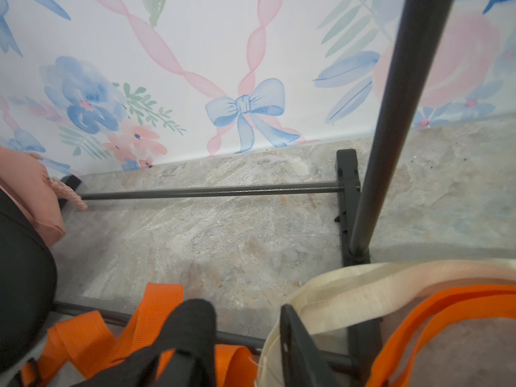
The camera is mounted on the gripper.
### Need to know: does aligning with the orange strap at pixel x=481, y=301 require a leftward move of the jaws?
nope

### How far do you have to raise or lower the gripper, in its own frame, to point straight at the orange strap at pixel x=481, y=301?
down 0.072m

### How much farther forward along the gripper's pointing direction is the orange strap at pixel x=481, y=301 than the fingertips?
0.067m

